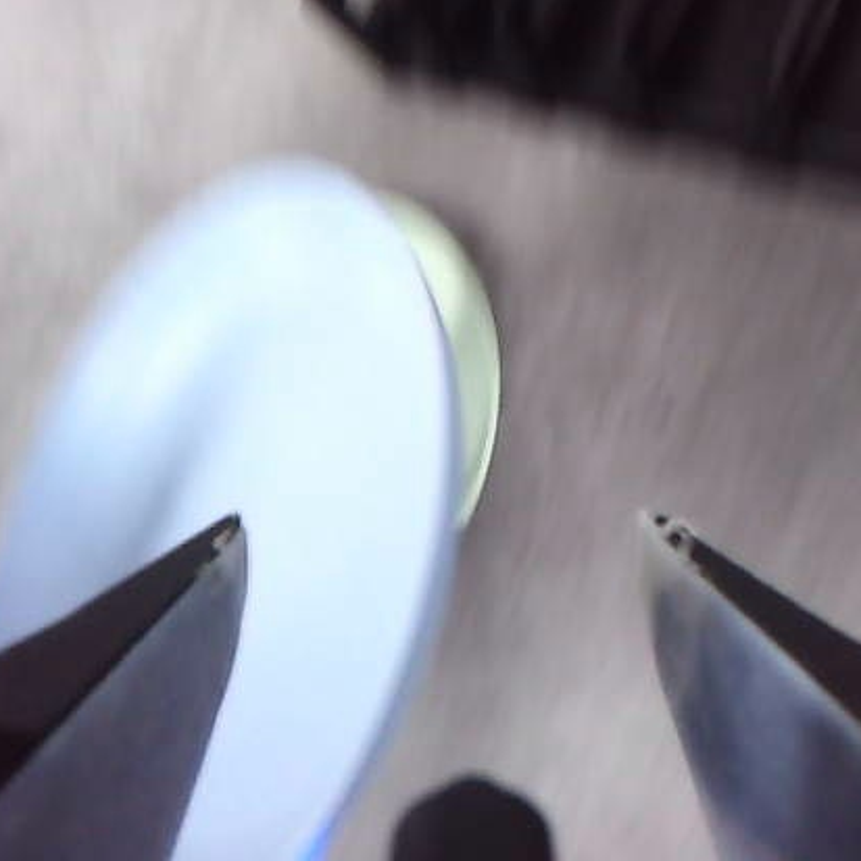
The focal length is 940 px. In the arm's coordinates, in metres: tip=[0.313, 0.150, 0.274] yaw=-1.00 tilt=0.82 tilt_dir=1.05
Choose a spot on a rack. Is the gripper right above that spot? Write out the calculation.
Rack: at (672, 7)
Spot straight below the gripper: (778, 653)
Error right in the image ≈ -0.009 m
Error up in the image ≈ 0.251 m
Image right, in the arm's axes = (cos(yaw), sin(yaw)) = (cos(-1.00), sin(-1.00)) = (0.540, -0.841)
Image up, in the arm's axes = (-sin(yaw), cos(yaw)) = (0.841, 0.540)
Move = error right × image right + error up × image up = -0.009 × (0.540, -0.841) + 0.251 × (0.841, 0.540) = (0.206, 0.143) m
Goal = tip + move = (0.313, 0.150) + (0.206, 0.143) = (0.519, 0.293) m
Length of the move = √(0.206² + 0.143²) = 0.251 m
Lined up (within 0.02 m)? 0.251 ≥ 0.02, so no
